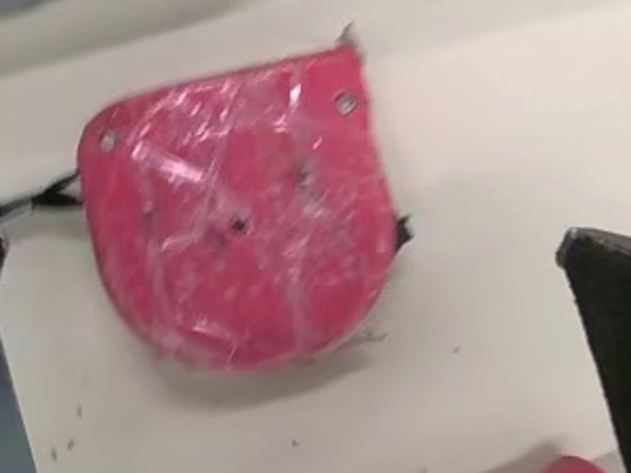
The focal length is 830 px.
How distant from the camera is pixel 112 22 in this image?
16.4 cm

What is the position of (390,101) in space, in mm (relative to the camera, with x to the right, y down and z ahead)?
(15, -27, 169)

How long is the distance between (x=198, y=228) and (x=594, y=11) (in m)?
0.096

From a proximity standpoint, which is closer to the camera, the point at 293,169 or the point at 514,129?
the point at 293,169

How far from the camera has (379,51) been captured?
0.169 meters

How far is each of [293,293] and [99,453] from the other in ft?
0.169

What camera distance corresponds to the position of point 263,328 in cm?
14.6

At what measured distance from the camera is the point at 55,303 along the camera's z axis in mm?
159

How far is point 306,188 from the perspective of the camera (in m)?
0.148

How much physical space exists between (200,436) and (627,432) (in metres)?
0.090

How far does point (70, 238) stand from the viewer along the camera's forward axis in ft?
0.525

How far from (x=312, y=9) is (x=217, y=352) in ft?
0.239

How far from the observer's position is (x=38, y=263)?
159mm

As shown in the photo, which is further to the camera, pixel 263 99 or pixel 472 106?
pixel 472 106

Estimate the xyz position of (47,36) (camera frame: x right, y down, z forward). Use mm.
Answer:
(-55, -41, 162)

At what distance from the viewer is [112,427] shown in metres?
0.160

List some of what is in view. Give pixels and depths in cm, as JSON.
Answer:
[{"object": "tape measure", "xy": [236, 207], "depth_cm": 14.7}]
